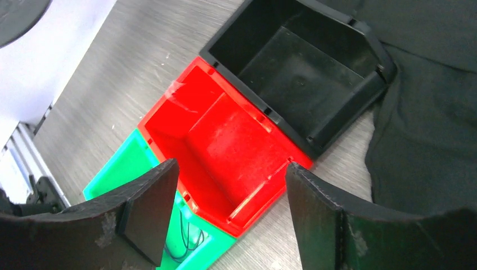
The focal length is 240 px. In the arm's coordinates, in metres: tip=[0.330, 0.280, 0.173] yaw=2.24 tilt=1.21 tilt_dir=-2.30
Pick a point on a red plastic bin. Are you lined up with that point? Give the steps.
Red plastic bin: pixel (225, 146)
Spot straight below the gripper: (289, 189)
Error right in the image ~ -0.085 m
Error up in the image ~ 0.062 m
Image right, in the arm's axes = (cos(yaw), sin(yaw)) = (cos(2.24), sin(2.24)) = (-0.620, 0.784)
Image up, in the arm's axes = (-sin(yaw), cos(yaw)) = (-0.784, -0.620)
Move = error right * image right + error up * image up = -0.085 * (-0.620, 0.784) + 0.062 * (-0.784, -0.620) = (0.004, -0.105) m
Goal = tip + move = (0.330, 0.280) + (0.004, -0.105) = (0.334, 0.175) m
Length of the move = sqrt(0.004**2 + (-0.105)**2) = 0.105 m
Lined up (within 0.02 m)? 0.105 >= 0.02, so no
